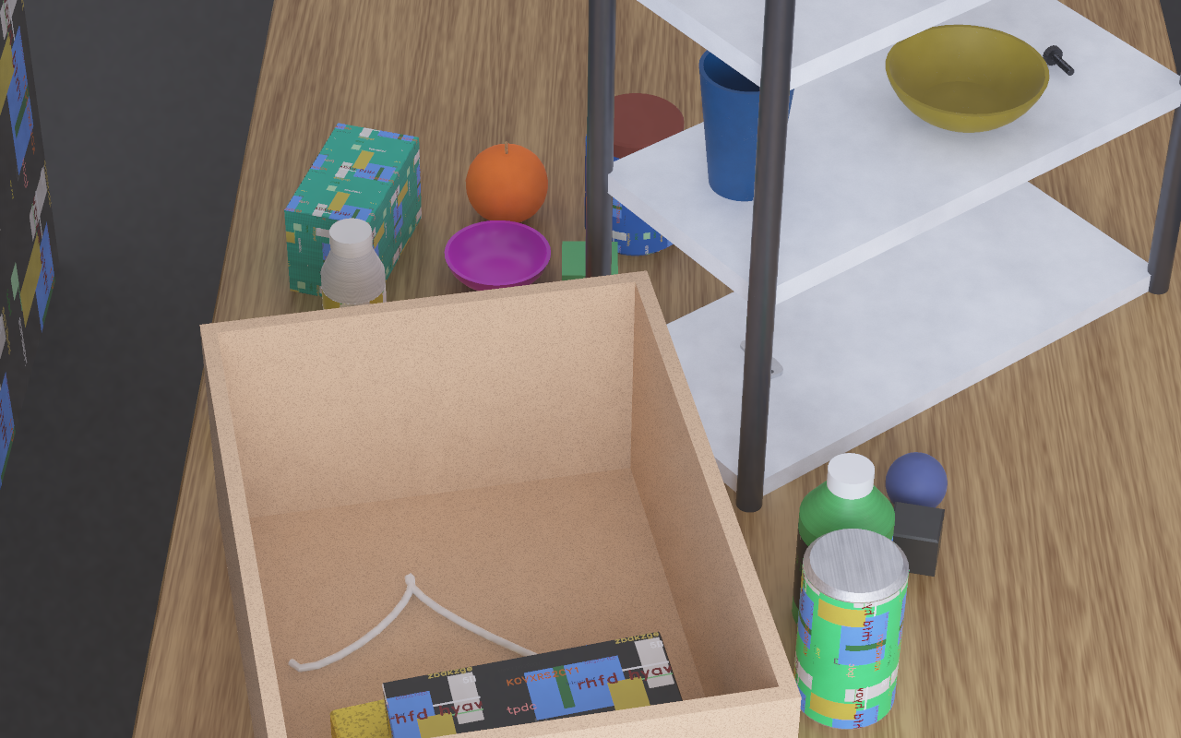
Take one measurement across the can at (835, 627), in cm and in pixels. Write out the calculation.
Actual size ~ 6.4 cm
Edge pixels: (798, 623), (900, 634)
Size in pixels = sqrt((900 - 798)**2 + (634 - 623)**2) = 103 px
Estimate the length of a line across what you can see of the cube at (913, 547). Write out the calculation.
Actual size ~ 4.6 cm
Edge pixels: (910, 572), (920, 505)
Size in pixels = sqrt((920 - 910)**2 + (572 - 505)**2) = 68 px
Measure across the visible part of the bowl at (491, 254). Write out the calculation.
Actual size ~ 7.9 cm
Edge pixels: (446, 260), (549, 248)
Size in pixels = sqrt((549 - 446)**2 + (260 - 248)**2) = 104 px
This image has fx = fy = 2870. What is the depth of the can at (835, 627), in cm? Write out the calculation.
Depth = focal length * actual size / size in pixels = 2870 * 6.4 / 103 = 178.3 cm
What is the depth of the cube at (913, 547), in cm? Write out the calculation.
Depth = focal length * actual size / size in pixels = 2870 * 4.6 / 68 = 194.1 cm
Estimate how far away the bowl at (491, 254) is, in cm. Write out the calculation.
Depth = focal length * actual size / size in pixels = 2870 * 7.9 / 104 = 218.0 cm
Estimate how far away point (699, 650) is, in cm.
185.6
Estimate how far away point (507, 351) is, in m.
1.934
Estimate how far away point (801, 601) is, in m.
1.801
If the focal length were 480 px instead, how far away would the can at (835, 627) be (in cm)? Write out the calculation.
Depth = focal length * actual size / size in pixels = 480 * 6.4 / 103 = 29.8 cm
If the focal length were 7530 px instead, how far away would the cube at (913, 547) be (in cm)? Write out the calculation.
Depth = focal length * actual size / size in pixels = 7530 * 4.6 / 68 = 509.4 cm
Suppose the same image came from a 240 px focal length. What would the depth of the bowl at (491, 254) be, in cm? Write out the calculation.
Depth = focal length * actual size / size in pixels = 240 * 7.9 / 104 = 18.2 cm
